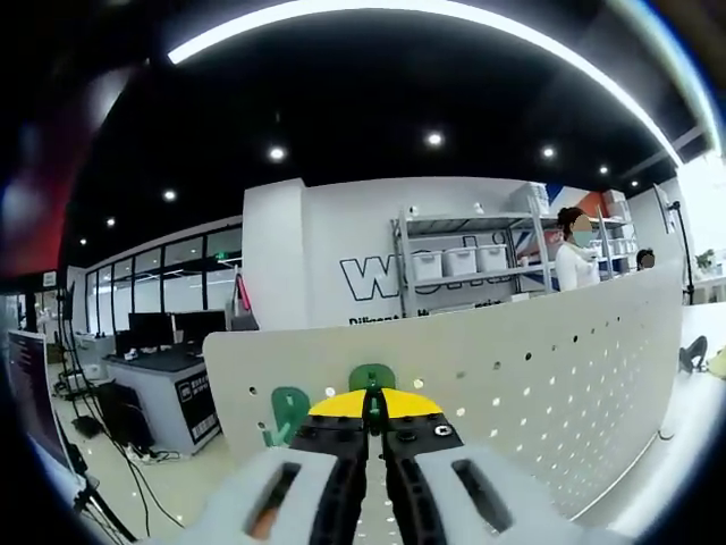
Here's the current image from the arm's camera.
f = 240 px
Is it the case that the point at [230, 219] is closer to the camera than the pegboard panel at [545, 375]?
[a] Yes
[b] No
[b] No

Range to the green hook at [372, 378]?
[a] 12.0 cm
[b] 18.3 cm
[a] 12.0 cm

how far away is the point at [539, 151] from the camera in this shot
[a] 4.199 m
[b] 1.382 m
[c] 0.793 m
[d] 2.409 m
[d] 2.409 m

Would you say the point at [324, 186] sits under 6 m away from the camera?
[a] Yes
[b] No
[a] Yes

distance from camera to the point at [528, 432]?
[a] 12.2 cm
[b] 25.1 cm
[a] 12.2 cm

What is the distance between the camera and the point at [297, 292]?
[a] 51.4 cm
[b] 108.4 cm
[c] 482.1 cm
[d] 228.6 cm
[d] 228.6 cm

